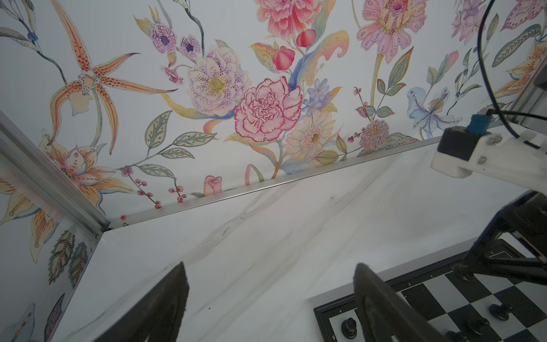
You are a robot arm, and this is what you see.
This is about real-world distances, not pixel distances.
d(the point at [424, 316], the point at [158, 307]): 318 millimeters.
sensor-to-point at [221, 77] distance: 366 millimeters.
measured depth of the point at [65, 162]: 376 millimeters.
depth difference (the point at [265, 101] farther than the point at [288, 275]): 96 millimeters.
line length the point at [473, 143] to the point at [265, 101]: 327 millimeters.
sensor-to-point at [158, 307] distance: 72 millimeters.
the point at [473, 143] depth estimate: 189 millimeters.
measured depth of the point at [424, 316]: 242 millimeters.
